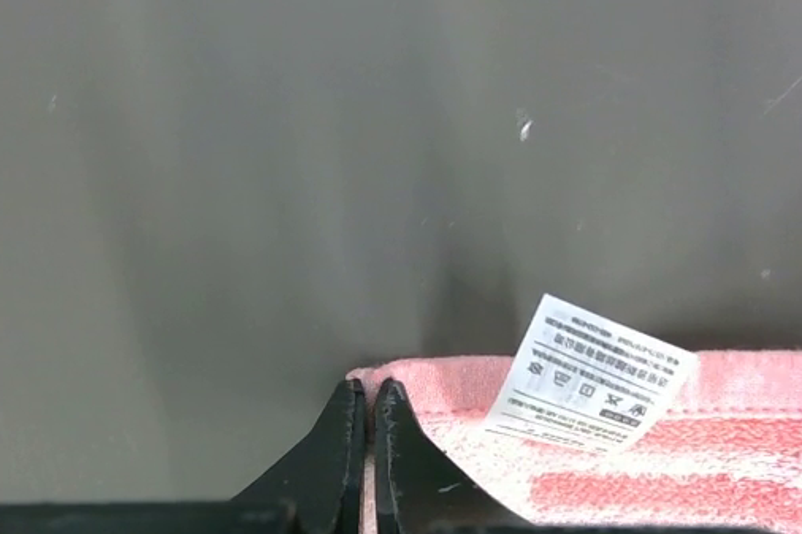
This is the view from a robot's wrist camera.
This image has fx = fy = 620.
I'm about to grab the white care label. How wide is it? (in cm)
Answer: 3.9
